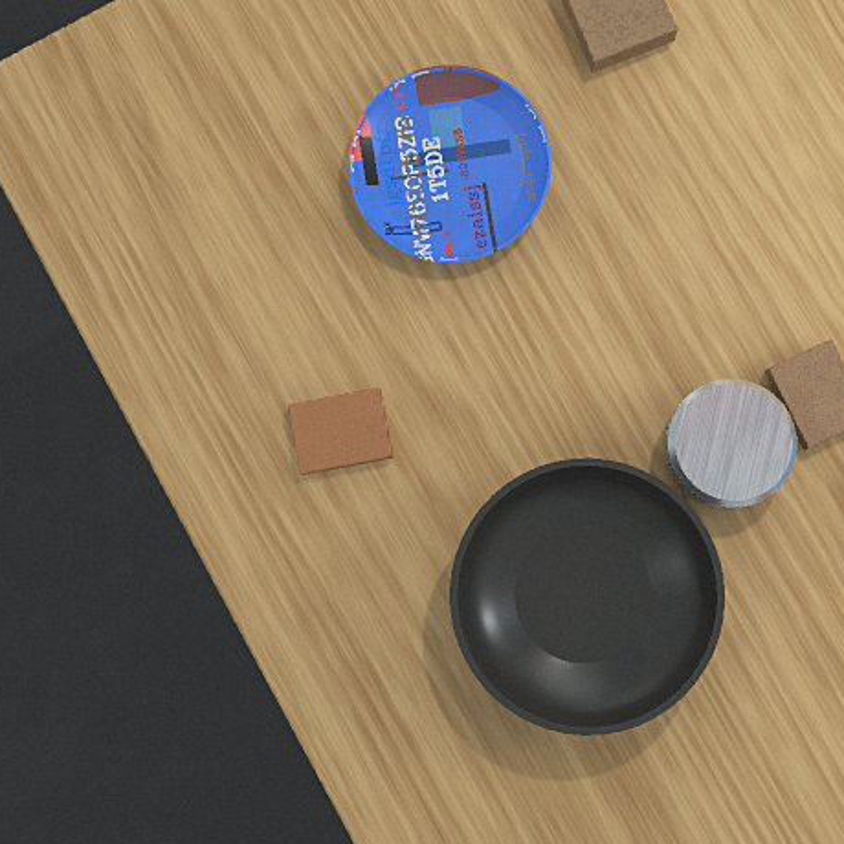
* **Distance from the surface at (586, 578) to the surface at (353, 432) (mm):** 185
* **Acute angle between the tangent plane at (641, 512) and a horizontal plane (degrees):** 34
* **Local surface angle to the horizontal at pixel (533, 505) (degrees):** 36
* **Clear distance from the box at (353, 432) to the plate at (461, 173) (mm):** 92
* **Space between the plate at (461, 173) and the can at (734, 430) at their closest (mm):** 157
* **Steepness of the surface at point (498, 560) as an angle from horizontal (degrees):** 30
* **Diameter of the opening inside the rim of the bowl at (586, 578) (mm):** 166
